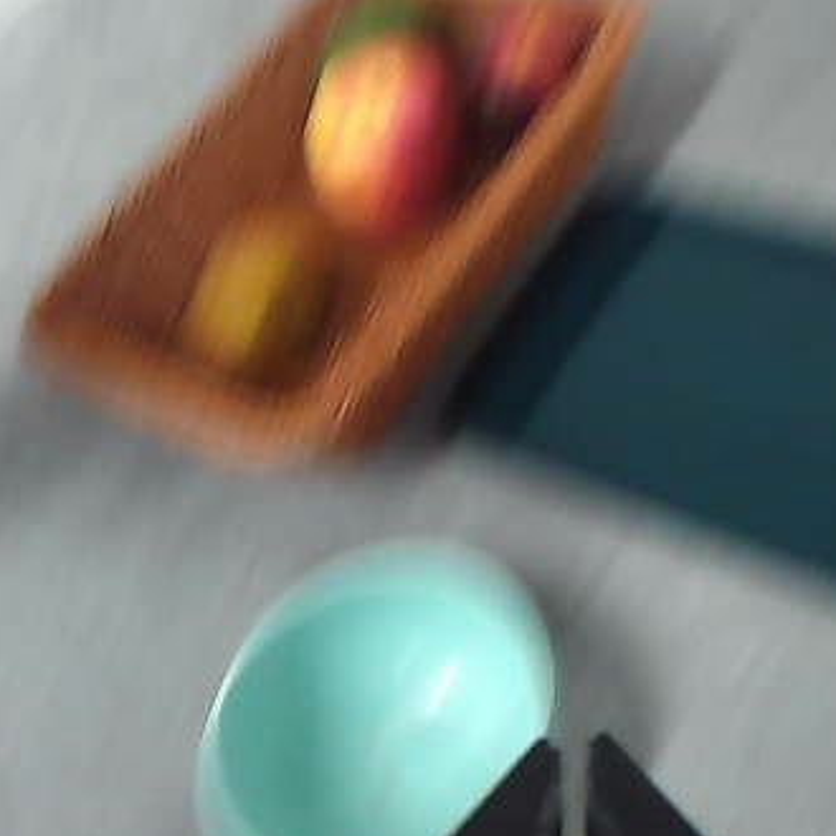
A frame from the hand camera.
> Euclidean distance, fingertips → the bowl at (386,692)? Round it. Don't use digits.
thirty-two centimetres
